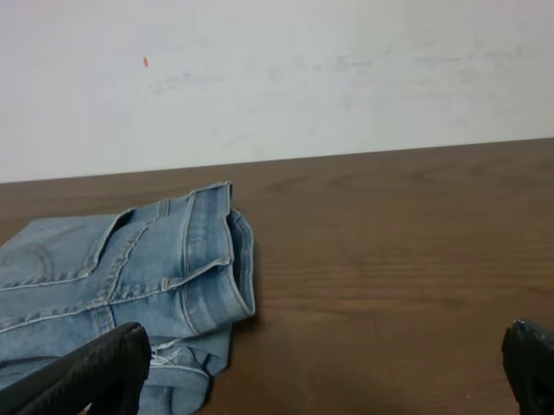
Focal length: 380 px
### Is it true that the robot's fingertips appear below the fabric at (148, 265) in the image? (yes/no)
Yes

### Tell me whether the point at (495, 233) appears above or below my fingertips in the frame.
Above

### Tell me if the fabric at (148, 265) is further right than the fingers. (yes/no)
No

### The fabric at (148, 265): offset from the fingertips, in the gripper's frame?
135 mm left, 91 mm down, 163 mm forward

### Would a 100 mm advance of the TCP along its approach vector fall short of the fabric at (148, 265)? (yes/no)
Yes

